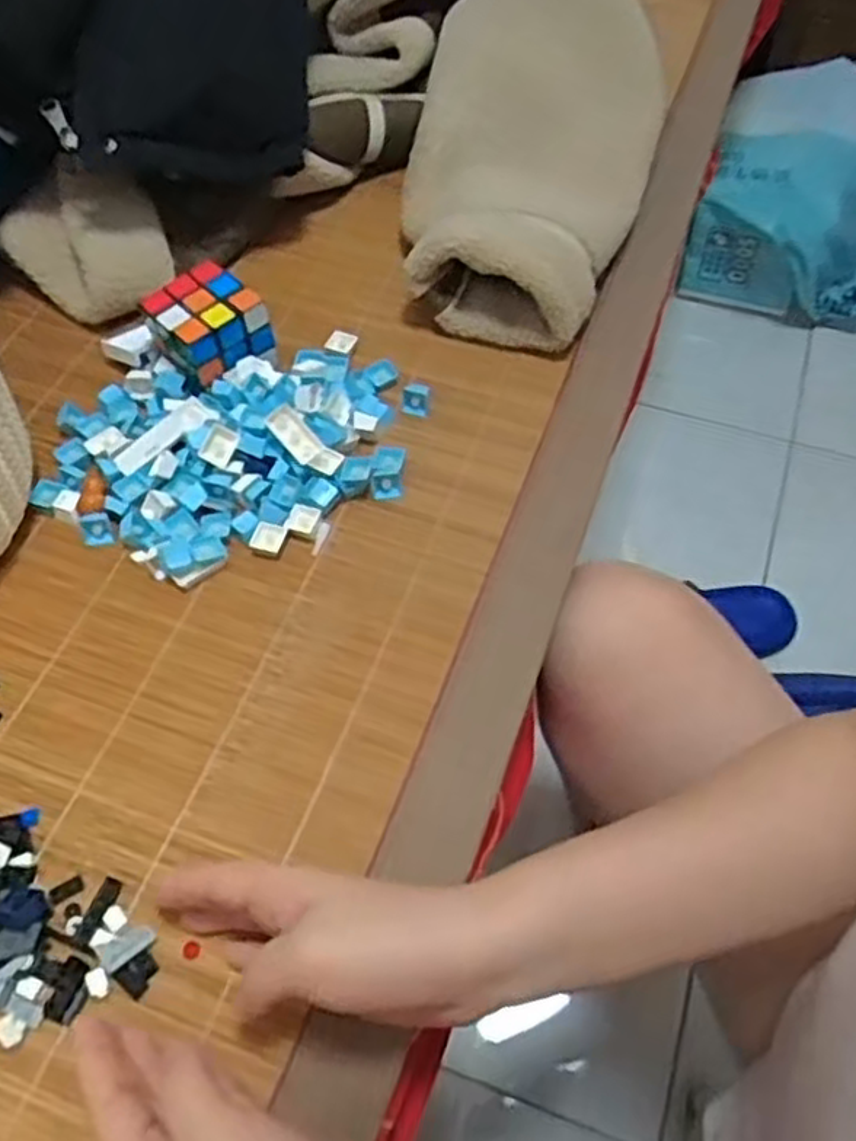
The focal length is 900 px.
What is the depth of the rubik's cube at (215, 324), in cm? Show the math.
Endpoints: (161, 348), (258, 295)
Real size: about 7.4 cm
Size in pixels = sqrt((258 - 161)^2 + (348 - 295)^2) = 111 px
Depth = focal length * real size / size in pixels = 900 * 7.4 / 111 = 60.0 cm
